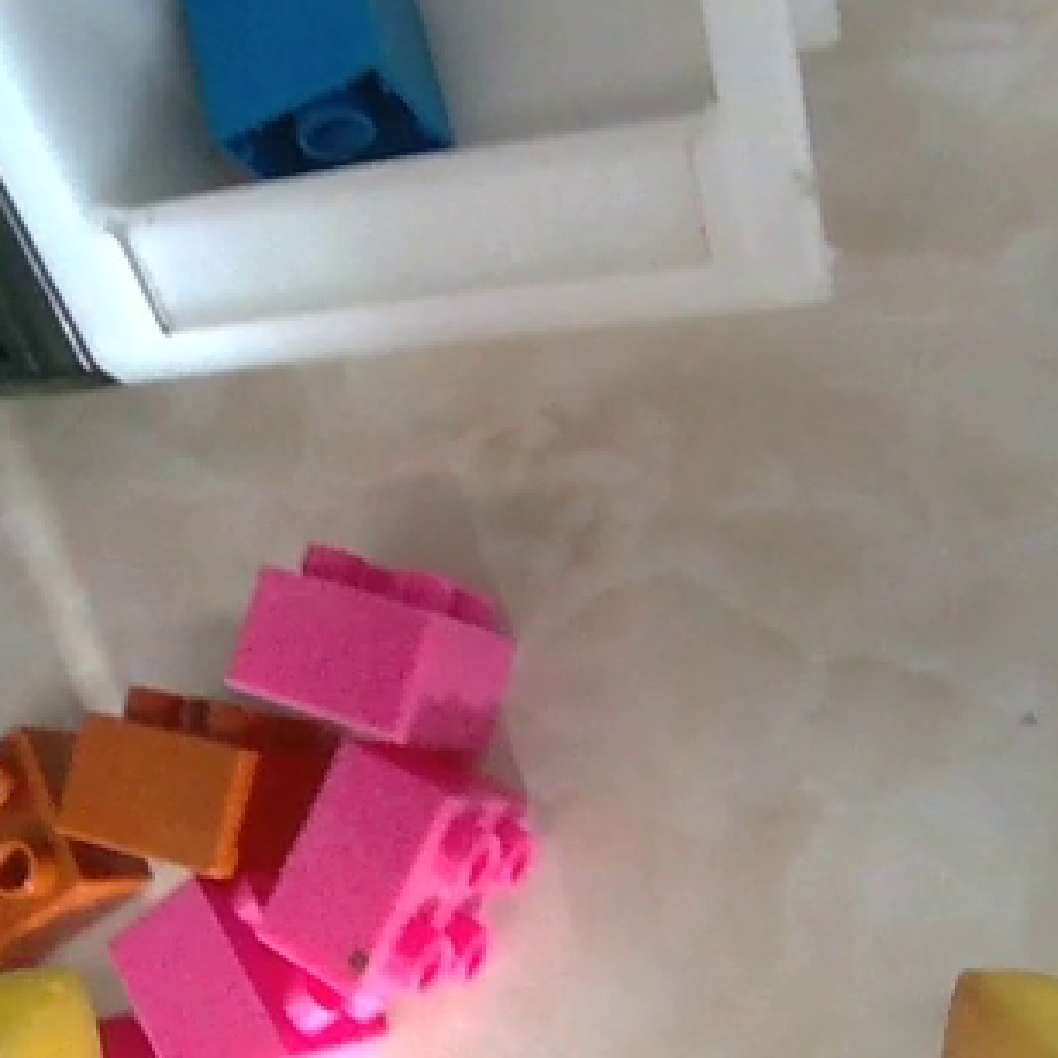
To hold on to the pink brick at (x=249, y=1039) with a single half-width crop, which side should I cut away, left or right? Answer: Right.
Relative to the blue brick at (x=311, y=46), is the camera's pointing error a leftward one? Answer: No.
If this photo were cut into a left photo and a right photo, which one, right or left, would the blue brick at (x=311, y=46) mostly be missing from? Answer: Right.
